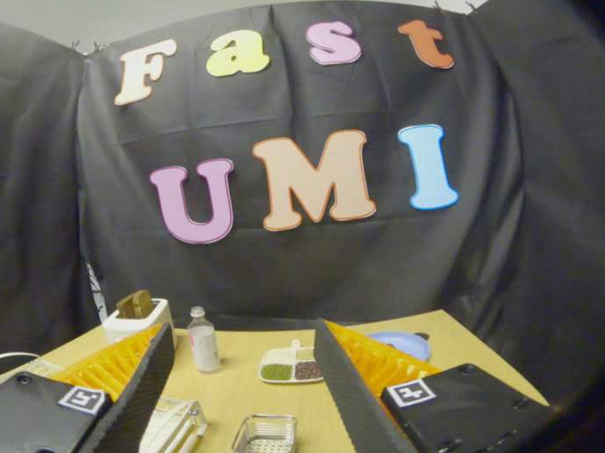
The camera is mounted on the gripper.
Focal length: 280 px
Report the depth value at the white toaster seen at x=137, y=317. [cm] Roughly 55.0 centimeters from the viewpoint.
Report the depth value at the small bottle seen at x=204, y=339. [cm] Roughly 54.1 centimeters from the viewpoint.
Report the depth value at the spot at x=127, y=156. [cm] Roughly 85.8 centimeters from the viewpoint.
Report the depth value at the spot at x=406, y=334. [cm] Roughly 63.6 centimeters from the viewpoint.
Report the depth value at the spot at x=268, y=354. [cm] Roughly 62.9 centimeters from the viewpoint.
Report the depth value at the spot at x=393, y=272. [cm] Roughly 86.3 centimeters from the viewpoint.
